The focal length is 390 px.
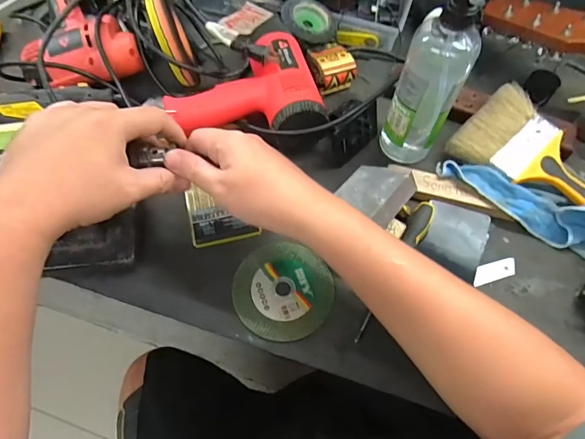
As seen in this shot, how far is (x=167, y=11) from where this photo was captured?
0.462 m

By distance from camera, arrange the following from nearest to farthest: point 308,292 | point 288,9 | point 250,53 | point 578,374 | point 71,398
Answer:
1. point 578,374
2. point 308,292
3. point 250,53
4. point 288,9
5. point 71,398

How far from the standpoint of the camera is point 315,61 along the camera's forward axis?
52.9 cm

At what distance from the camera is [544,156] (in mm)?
459

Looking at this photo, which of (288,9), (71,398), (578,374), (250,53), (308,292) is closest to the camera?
(578,374)

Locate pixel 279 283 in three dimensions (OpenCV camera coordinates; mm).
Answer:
(-13, 68, 408)

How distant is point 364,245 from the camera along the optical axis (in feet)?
1.025

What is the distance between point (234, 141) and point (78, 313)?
100.1 cm

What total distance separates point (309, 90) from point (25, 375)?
0.387 m

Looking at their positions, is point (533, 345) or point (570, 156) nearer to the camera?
point (533, 345)

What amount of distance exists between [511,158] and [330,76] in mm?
255

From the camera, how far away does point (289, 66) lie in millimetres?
470

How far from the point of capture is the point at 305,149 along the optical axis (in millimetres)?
492

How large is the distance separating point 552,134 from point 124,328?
1.100 meters

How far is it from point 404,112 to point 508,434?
316 mm

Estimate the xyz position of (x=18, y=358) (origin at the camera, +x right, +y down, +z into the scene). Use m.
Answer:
(-0.200, 0.102, 0.281)

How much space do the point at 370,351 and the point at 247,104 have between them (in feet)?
1.039

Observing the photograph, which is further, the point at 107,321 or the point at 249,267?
the point at 107,321

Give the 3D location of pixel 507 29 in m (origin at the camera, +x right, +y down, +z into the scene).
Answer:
(0.293, -0.259, 0.526)

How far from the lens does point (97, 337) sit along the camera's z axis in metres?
1.098

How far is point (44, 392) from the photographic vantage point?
3.364ft

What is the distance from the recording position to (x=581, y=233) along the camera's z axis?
438 millimetres

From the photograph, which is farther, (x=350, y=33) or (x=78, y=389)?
(x=78, y=389)
